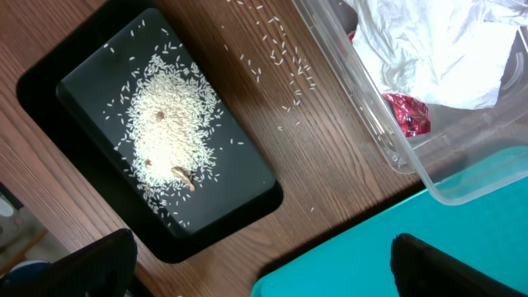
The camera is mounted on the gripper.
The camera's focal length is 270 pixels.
Q1. How far must the arm move sideways so the gripper is aligned with the red wrapper at (411, 110), in inches? A rough figure will do.
A1. For the red wrapper at (411, 110): 6 in right.

Q2. The gripper tips — how far from the black tray at (64, 103), in inches? A rough figure will do.
A2. Approximately 14 in.

Q3. Determine if the end effector, advanced 14 in along its pointing direction, would still be short of the red wrapper at (411, 110).
A3. Nope.

